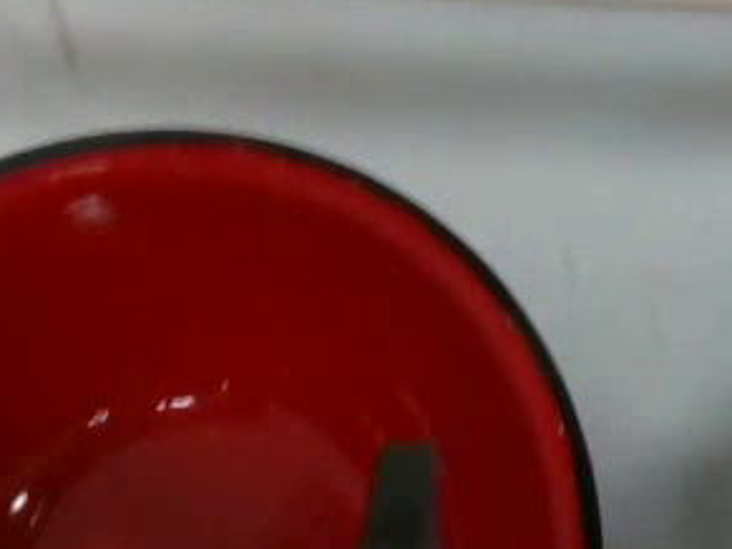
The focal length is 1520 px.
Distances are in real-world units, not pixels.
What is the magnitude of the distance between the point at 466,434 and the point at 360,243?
0.039 meters

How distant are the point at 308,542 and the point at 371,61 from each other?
0.343ft

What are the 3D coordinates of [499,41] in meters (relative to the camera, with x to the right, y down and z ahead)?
(0.029, -0.051, 0.329)

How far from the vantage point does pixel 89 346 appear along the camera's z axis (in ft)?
0.972

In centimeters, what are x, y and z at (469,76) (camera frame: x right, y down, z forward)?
(2.2, -4.3, 32.7)

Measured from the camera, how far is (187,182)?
0.883 ft

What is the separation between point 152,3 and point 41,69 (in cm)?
2.7

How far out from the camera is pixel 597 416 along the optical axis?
0.300m

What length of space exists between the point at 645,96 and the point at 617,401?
6.8 centimetres

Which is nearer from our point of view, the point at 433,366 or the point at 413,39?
the point at 433,366

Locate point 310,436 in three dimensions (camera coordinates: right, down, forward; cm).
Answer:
(-1.1, 3.2, 30.0)

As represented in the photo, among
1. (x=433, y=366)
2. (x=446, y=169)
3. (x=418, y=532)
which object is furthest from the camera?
(x=446, y=169)

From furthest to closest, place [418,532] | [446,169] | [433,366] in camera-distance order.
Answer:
[446,169]
[433,366]
[418,532]

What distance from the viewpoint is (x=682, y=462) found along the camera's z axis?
0.295 meters

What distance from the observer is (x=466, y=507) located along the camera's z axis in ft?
0.901

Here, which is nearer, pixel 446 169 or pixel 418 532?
pixel 418 532

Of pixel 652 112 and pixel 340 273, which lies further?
pixel 652 112

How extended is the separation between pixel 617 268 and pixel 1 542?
0.433 ft

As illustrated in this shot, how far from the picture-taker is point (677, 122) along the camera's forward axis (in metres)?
0.319

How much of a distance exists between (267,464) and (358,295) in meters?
0.043

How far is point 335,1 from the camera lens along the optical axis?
335mm

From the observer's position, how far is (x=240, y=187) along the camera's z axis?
269mm

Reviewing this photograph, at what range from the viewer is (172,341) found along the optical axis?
0.983 ft
